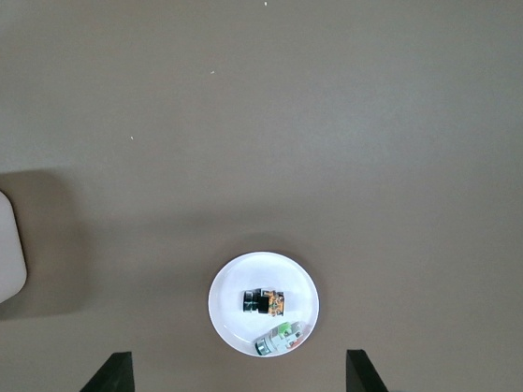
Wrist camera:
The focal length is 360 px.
Operator: How far is the fingertip position from the plate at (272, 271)? No need to be exact. Answer in a sentence.
Robot: The plate sits 17 inches from the gripper's fingertips.
